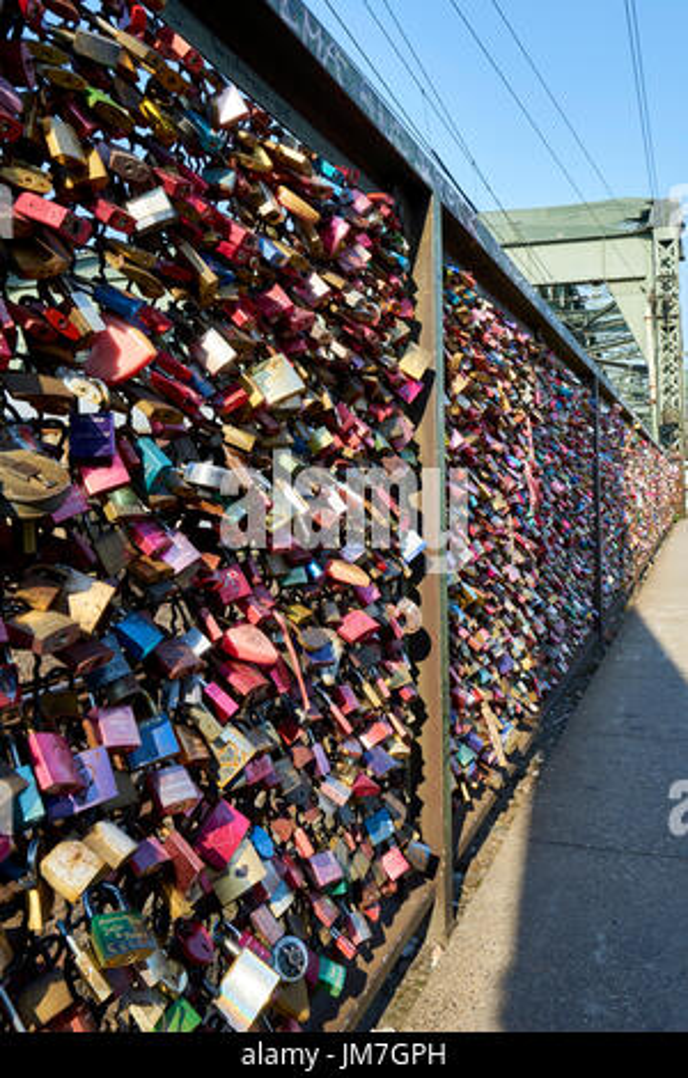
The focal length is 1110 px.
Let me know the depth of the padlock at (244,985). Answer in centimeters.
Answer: 76.8 centimeters
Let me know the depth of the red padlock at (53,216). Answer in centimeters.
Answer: 63.3 centimeters
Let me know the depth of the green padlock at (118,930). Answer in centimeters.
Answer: 66.1 centimeters
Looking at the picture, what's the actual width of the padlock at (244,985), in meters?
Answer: 0.041 meters
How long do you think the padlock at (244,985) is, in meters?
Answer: 0.070 meters
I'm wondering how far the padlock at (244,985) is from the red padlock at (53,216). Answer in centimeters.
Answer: 51.9 centimeters
